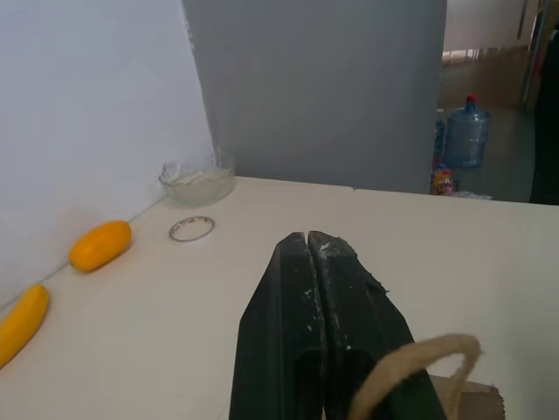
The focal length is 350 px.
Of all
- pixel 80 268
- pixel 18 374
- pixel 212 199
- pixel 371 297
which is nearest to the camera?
pixel 371 297

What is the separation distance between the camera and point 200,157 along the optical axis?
824 millimetres

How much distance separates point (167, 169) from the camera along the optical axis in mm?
734

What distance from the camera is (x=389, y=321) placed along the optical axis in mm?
64

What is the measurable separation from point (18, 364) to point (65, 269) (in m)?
0.18

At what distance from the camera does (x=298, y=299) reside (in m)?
0.07

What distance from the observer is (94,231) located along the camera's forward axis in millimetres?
547

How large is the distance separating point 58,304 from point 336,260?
53.9 centimetres

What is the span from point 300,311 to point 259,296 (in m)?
0.01

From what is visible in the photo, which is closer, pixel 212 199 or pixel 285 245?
pixel 285 245

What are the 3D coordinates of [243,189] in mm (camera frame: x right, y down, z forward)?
(-78, -50, 731)

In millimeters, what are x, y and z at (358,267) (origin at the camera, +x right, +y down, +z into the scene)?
(17, 12, 75)

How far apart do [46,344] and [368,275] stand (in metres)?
0.49

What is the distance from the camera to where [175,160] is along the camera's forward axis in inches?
29.64

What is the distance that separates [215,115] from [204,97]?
47 millimetres

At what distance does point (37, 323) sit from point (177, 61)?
0.55 m

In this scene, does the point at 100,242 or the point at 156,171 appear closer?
the point at 100,242

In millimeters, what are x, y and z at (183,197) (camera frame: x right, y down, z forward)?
(-189, -31, 677)

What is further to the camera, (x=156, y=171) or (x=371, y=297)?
(x=156, y=171)

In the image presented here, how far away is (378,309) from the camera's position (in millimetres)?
65

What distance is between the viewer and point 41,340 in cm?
42.9

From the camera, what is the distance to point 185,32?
0.73m

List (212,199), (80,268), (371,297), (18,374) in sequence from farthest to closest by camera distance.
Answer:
1. (212,199)
2. (80,268)
3. (18,374)
4. (371,297)
